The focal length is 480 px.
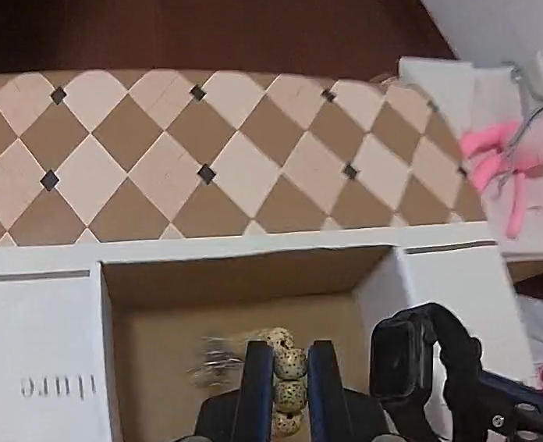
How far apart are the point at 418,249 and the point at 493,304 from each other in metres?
0.08

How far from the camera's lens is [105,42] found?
1.02m

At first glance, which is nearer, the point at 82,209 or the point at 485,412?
the point at 485,412

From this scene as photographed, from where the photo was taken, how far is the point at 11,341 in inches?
10.64

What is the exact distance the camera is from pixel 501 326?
35.9 centimetres

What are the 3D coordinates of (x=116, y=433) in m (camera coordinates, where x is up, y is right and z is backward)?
(-0.109, -0.081, -0.222)

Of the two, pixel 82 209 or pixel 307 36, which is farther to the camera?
pixel 307 36

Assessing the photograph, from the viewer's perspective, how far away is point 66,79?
1.236ft

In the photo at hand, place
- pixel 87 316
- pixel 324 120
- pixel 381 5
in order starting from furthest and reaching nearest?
pixel 381 5, pixel 324 120, pixel 87 316

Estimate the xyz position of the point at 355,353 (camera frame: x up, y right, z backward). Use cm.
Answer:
(-9.2, 5.8, -32.0)

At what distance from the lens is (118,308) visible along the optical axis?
29.3cm

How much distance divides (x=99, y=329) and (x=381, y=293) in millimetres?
176

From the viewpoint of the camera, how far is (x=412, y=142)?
1.422 feet

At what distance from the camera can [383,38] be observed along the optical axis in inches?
50.15

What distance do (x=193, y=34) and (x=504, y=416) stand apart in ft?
3.66

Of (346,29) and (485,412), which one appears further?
(346,29)

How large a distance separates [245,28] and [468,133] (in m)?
0.64

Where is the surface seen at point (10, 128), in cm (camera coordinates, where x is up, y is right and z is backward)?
(7.5, -21.2, -34.3)

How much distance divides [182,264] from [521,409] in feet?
0.60

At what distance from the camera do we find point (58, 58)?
972 mm

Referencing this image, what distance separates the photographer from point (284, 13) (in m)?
1.22

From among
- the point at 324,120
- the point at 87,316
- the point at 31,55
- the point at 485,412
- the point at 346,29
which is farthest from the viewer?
the point at 346,29

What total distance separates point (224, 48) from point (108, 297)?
0.95 m
